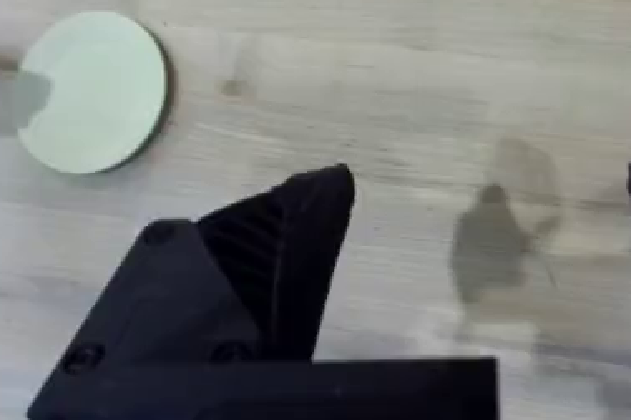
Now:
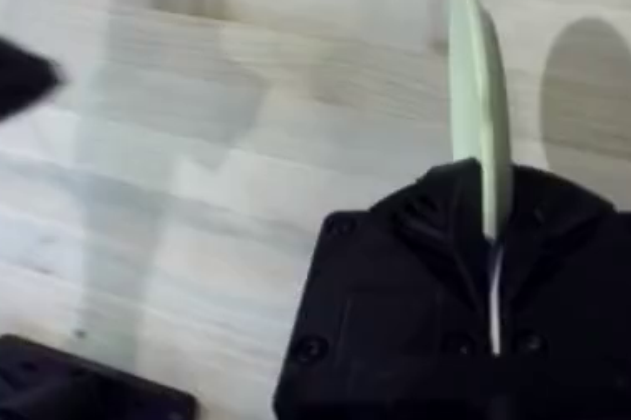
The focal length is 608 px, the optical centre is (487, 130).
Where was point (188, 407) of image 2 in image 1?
out of view
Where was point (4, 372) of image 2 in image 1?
out of view
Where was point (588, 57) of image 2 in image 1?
[362, 90]
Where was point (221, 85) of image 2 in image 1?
out of view
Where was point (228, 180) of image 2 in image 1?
out of view
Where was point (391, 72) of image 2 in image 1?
[175, 113]
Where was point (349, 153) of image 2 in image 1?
[129, 197]
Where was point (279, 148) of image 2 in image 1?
[55, 197]
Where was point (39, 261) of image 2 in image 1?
out of view
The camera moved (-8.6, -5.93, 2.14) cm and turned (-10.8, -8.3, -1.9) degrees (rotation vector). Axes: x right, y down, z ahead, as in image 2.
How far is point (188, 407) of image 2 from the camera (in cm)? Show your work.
In image 1: out of view, so can't triangulate
Depth by eye ≈ 46.2 cm
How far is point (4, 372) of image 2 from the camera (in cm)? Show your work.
In image 1: out of view, so can't triangulate
Depth by eye ≈ 50.4 cm
